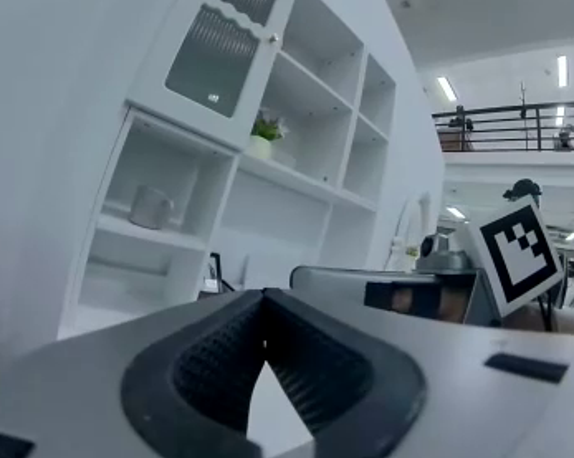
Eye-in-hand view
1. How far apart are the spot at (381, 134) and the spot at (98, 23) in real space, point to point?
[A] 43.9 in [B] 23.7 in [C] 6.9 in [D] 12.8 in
[A] 43.9 in
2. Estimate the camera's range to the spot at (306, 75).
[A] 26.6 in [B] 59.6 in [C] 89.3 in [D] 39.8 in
[A] 26.6 in
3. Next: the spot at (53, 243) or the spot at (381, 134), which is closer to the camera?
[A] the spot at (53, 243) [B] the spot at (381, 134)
[A] the spot at (53, 243)
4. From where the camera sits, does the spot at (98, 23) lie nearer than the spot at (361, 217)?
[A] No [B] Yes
[B] Yes
